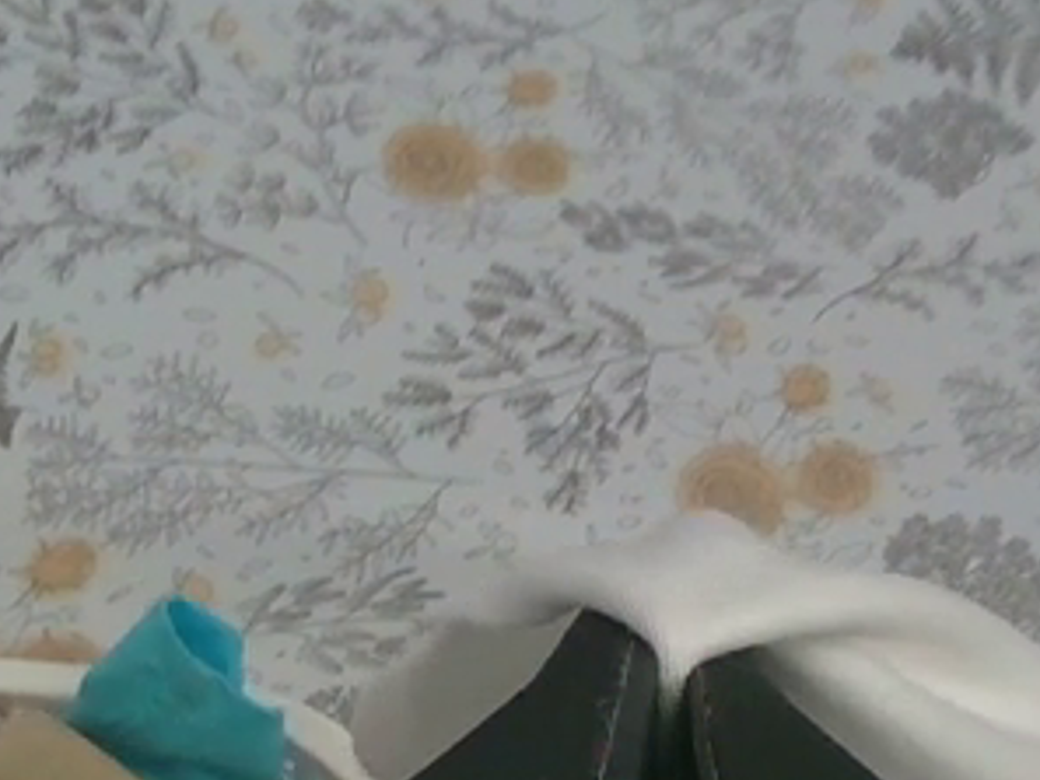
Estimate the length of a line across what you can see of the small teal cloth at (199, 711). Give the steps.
Real span: about 5.6 cm
Edge pixels: (115, 649), (286, 777)
Apparent span = sqrt((286 - 115)^2 + (777 - 649)^2) = 214 px
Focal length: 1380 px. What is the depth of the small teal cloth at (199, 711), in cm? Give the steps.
Distance from the camera = focal length * real span / apparent span = 1380 * 5.6 / 214 = 36.1 cm
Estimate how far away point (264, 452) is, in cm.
48.9
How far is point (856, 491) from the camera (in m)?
0.518
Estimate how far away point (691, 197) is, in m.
0.562
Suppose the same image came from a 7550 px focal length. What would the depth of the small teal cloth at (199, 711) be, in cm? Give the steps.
Distance from the camera = focal length * real span / apparent span = 7550 * 5.6 / 214 = 197.6 cm
